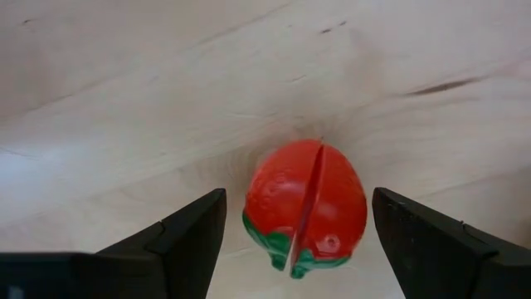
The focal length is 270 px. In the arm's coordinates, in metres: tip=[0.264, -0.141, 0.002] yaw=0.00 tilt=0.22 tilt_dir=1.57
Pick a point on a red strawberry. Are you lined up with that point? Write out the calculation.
Red strawberry: at (306, 207)
Going straight down, the gripper lands at: (292, 199)
Error right in the image ≈ 0.003 m
Error up in the image ≈ 0.004 m
Image right, in the arm's axes = (cos(yaw), sin(yaw)) = (cos(0.00), sin(0.00)) = (1.000, 0.000)
Image up, in the arm's axes = (-sin(yaw), cos(yaw)) = (0.000, 1.000)
Move = error right × image right + error up × image up = 0.003 × (1.000, 0.000) + 0.004 × (0.000, 1.000) = (0.003, 0.004) m
Target = tip + move = (0.264, -0.141) + (0.003, 0.004) = (0.267, -0.137) m
Length of the move = √(0.003² + 0.004²) = 0.005 m
Lined up (within 0.02 m)? 0.005 < 0.02, so yes
